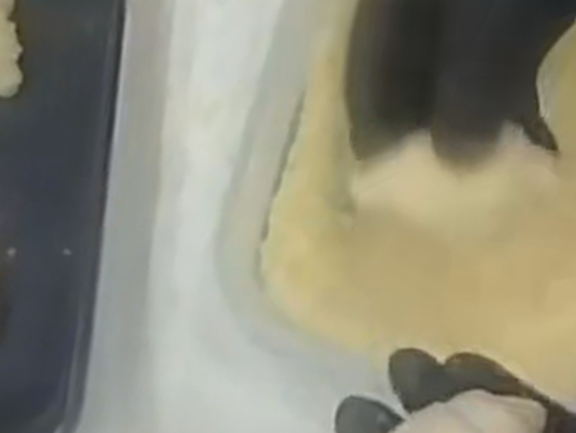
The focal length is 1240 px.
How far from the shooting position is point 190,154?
0.507m

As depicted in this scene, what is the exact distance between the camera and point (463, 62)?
408 millimetres

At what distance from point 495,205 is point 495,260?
0.053 meters

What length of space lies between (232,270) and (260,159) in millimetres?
44

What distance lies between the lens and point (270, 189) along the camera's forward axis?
480 mm

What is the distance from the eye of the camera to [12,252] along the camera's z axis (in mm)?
513

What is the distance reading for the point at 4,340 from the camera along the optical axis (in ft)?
1.663

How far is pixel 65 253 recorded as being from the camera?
51.2 centimetres

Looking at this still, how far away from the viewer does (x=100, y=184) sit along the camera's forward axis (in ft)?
1.686

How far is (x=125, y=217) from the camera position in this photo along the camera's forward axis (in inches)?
19.97

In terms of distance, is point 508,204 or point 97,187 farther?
point 97,187

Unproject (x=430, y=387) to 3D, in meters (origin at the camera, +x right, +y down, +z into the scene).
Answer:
(0.042, 0.050, 0.371)

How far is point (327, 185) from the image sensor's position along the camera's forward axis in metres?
0.488

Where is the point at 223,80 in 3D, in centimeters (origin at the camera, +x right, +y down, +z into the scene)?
(-2.6, -5.6, 50.7)

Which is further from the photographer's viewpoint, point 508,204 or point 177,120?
point 177,120

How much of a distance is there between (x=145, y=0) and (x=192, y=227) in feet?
0.314

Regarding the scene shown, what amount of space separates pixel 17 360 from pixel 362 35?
200 mm

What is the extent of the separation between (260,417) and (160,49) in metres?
0.154

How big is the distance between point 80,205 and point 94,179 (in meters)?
0.012

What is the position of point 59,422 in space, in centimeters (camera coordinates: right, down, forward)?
(-8.8, 7.9, 49.5)
